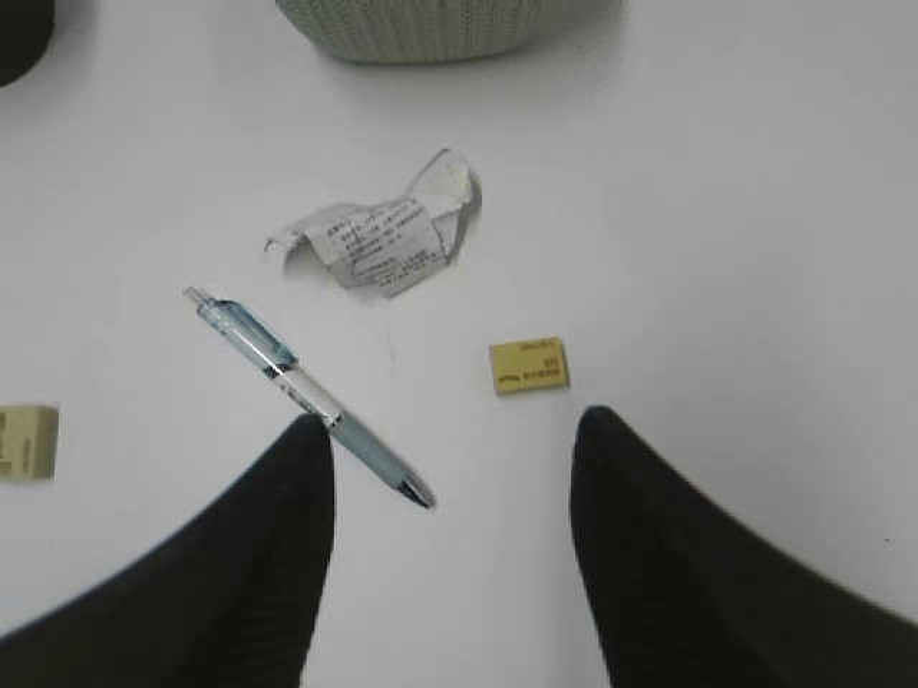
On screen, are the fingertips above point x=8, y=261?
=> no
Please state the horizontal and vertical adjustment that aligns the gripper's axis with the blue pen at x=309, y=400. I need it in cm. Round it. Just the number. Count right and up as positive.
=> (-6, -9)
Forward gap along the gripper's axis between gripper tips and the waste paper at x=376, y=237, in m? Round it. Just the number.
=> 0.18
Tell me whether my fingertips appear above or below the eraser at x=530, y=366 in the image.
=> below
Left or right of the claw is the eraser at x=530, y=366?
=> right
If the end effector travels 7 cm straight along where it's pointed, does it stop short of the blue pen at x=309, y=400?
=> yes
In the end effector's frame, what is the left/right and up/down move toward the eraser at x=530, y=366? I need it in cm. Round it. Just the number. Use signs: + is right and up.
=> (4, -7)
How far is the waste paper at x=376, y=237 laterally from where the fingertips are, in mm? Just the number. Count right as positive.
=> -29
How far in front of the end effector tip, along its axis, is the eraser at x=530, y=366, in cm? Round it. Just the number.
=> 17
